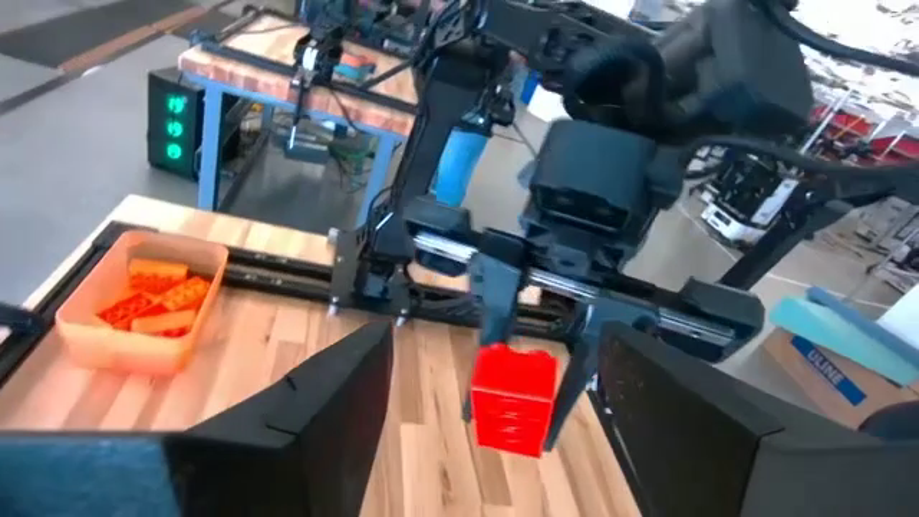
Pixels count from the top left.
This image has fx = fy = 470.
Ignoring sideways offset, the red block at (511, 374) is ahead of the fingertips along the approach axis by 0.06 m.
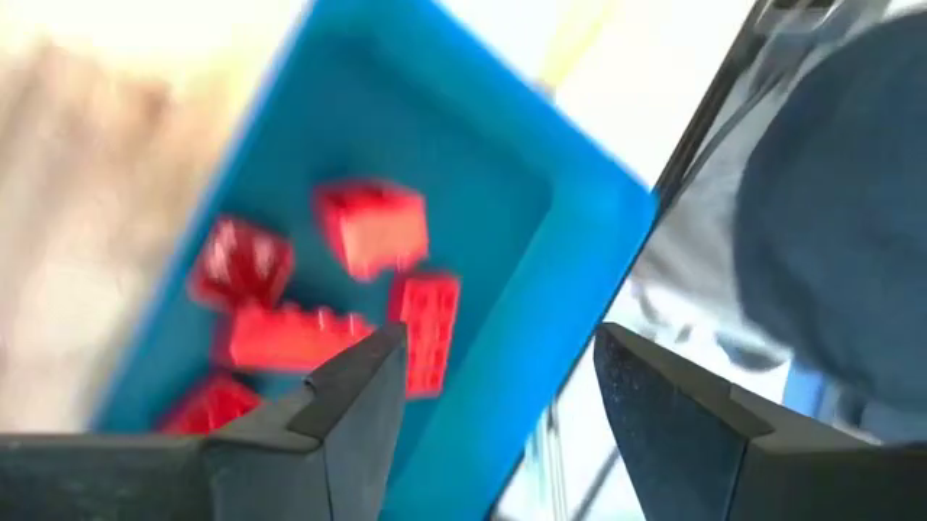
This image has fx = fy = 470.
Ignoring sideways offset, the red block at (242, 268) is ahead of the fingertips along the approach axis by 0.09 m.
